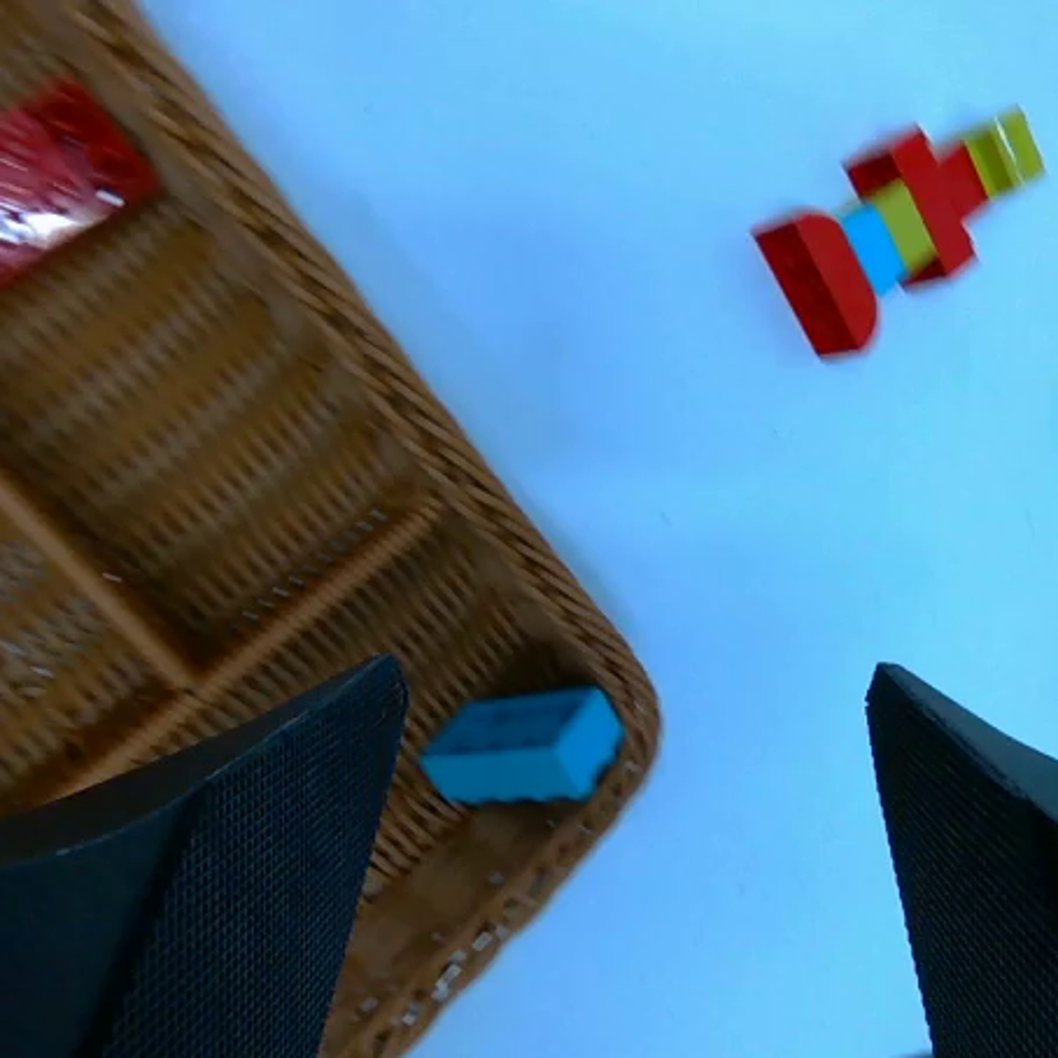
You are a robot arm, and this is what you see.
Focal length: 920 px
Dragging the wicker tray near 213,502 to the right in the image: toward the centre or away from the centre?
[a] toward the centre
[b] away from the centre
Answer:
a
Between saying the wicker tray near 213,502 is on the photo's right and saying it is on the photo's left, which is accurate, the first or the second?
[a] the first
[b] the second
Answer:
b
